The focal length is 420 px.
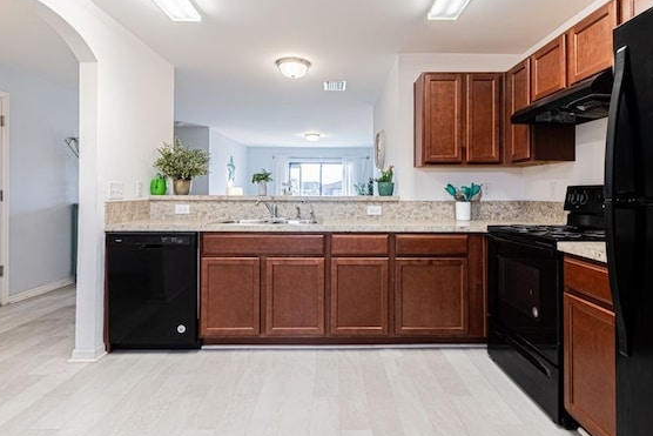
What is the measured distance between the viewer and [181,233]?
2979 mm

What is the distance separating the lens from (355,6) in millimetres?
2779

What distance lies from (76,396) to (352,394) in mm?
1513

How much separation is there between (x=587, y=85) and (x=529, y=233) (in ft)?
2.70

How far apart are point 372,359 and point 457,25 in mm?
2455

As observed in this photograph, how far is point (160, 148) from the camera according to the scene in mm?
3805

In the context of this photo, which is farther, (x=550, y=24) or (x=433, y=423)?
(x=550, y=24)

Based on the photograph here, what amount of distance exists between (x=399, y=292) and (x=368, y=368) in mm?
588

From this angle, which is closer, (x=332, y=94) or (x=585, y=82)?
(x=585, y=82)

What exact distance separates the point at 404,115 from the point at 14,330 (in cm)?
367

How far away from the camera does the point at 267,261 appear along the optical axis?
302cm

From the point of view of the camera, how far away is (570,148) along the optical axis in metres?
2.92

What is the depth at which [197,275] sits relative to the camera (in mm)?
3009

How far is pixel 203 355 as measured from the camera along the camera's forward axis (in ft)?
9.74

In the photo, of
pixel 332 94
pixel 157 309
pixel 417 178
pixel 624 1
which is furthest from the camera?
pixel 332 94

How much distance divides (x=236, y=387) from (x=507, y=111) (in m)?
2.74

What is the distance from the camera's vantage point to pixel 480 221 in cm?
343

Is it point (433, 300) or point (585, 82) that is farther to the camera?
point (433, 300)

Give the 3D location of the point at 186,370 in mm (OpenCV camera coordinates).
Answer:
(-888, 967, 2715)

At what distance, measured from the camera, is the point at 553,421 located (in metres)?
2.05

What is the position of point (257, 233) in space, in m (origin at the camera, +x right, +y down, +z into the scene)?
(-0.49, 0.11, 3.02)

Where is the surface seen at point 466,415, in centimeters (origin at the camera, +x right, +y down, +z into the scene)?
(71, 100, 213)

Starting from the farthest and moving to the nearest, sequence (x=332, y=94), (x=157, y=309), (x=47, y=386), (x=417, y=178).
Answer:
(x=332, y=94)
(x=417, y=178)
(x=157, y=309)
(x=47, y=386)
